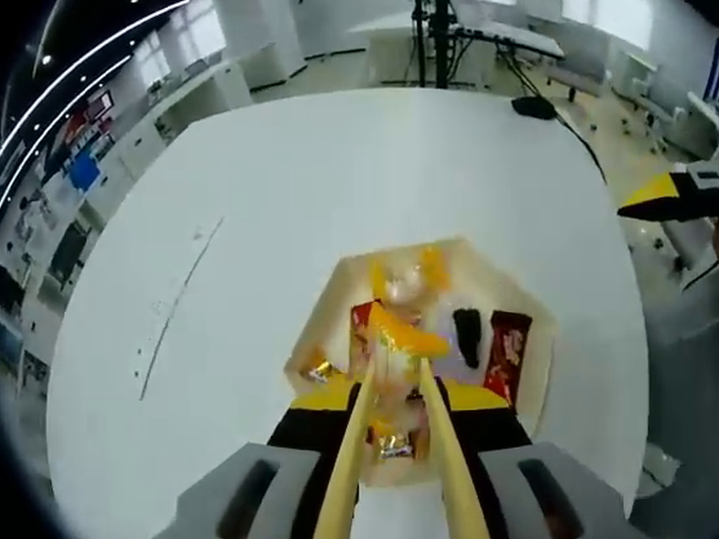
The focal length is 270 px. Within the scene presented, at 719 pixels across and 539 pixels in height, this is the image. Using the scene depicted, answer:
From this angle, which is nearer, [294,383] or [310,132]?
[294,383]

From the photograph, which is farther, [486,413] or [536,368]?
[536,368]

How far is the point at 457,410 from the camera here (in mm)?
76

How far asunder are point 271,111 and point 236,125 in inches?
4.19

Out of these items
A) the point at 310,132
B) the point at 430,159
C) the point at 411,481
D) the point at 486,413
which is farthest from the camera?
the point at 310,132

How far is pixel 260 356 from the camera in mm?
254

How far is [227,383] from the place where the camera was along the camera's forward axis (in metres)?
0.24

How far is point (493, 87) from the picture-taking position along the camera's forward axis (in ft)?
6.50

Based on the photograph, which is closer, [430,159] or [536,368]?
[536,368]

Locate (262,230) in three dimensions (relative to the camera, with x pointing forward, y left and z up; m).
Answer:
(0.349, 0.131, 0.052)

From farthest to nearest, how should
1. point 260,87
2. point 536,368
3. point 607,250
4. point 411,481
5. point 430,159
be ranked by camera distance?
point 260,87, point 430,159, point 607,250, point 536,368, point 411,481

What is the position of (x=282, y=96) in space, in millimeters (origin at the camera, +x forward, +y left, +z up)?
(2789, 1027, 2117)

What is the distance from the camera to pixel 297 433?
72 mm

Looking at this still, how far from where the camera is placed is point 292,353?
8.39 inches

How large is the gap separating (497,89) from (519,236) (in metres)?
2.62

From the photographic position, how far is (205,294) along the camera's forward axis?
0.31m

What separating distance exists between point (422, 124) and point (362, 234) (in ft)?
0.86

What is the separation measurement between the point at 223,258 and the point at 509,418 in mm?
362

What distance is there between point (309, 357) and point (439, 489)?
157mm

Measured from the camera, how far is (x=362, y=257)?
25.1 cm

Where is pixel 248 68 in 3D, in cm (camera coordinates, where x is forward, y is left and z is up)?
(295.7, 174.7, 289.0)

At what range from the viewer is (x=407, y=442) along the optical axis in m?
0.17

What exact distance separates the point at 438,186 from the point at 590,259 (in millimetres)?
211
